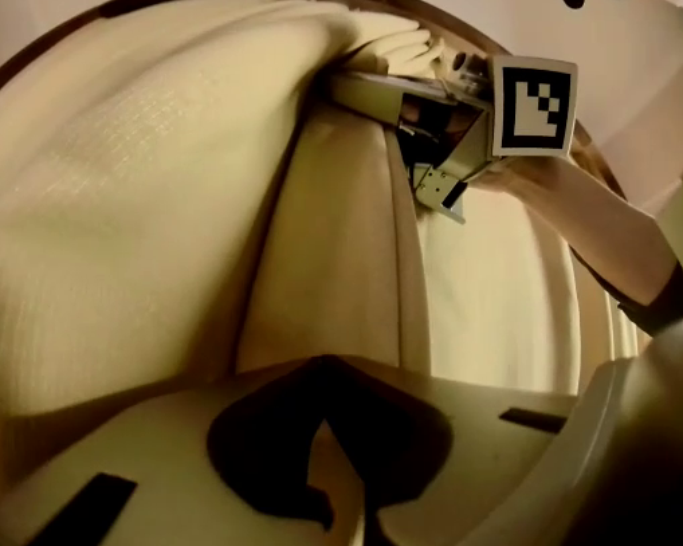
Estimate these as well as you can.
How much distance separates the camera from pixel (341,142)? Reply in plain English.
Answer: The camera depth at pixel (341,142) is 13.3 centimetres.
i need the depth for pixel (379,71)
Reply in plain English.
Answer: Judging by eye, pixel (379,71) is 12.8 centimetres from the camera.
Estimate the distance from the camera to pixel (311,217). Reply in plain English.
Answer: The distance between the lens and pixel (311,217) is 12.3 centimetres.
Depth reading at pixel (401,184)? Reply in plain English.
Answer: The z-distance from the camera to pixel (401,184) is 13.2 centimetres.
